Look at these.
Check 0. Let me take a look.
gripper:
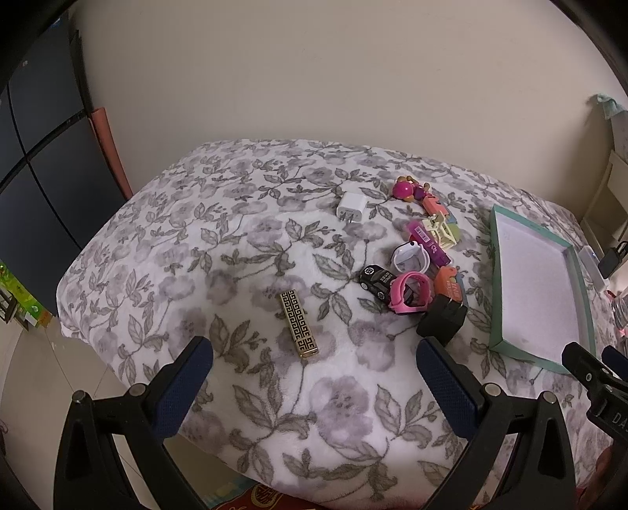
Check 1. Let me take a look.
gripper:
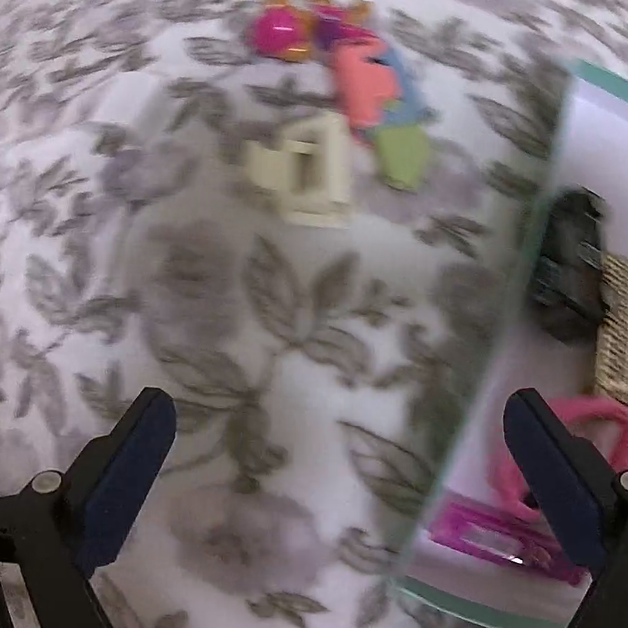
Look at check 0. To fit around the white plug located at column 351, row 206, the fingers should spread 4.3 cm.
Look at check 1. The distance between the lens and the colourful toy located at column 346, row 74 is 22.6 cm.
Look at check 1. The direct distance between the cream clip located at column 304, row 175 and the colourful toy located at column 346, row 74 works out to 7.7 cm.
